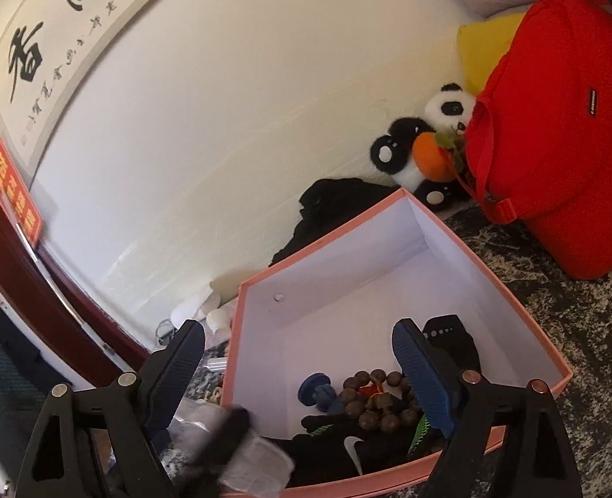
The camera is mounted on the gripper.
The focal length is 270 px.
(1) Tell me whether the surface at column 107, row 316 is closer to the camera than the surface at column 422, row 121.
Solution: Nope.
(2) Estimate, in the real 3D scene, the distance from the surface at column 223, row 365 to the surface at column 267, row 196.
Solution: Roughly 0.418 m.
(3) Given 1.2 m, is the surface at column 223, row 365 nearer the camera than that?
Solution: Yep.
